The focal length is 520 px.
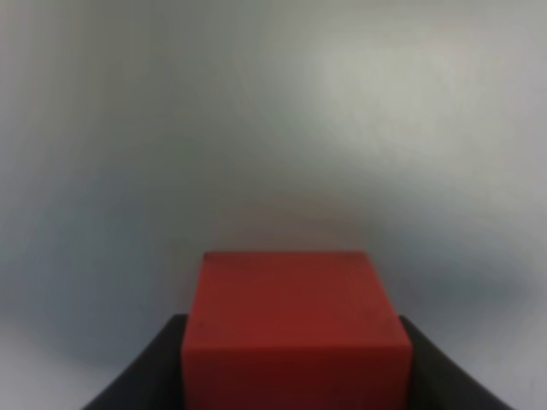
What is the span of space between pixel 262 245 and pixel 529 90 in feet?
0.227

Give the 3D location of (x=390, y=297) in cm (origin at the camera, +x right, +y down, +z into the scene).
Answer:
(2.9, 2.3, 13.2)

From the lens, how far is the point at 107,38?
108mm

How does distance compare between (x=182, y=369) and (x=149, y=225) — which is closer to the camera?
(x=182, y=369)

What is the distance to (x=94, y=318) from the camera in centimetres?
13.2

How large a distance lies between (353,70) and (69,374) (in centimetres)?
10.6

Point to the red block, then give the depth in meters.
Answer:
[295,329], 0.093 meters

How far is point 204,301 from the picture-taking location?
10.3 centimetres

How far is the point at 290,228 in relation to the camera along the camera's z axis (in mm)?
125

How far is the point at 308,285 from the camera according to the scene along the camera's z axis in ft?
0.360

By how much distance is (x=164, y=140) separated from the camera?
0.116 metres

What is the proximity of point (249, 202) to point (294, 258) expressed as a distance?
17mm

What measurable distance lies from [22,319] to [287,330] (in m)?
0.077

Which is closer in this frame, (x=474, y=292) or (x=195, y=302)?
(x=195, y=302)

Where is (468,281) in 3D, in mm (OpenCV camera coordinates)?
(48, 18, 131)

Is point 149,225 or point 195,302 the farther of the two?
point 149,225

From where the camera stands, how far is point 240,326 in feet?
0.309

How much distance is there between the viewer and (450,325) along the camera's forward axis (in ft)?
0.445
